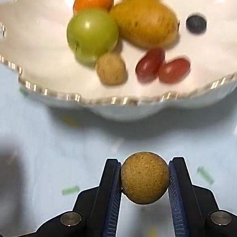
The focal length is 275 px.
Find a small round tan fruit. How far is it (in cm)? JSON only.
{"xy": [145, 178], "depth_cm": 10.9}
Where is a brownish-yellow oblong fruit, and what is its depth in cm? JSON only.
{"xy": [147, 23], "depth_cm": 23.7}
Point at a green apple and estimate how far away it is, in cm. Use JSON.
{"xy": [92, 33], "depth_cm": 23.0}
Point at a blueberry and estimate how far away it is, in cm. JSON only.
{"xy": [196, 23], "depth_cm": 26.2}
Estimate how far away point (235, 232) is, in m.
0.067
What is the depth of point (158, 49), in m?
0.240
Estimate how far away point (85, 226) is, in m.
0.074
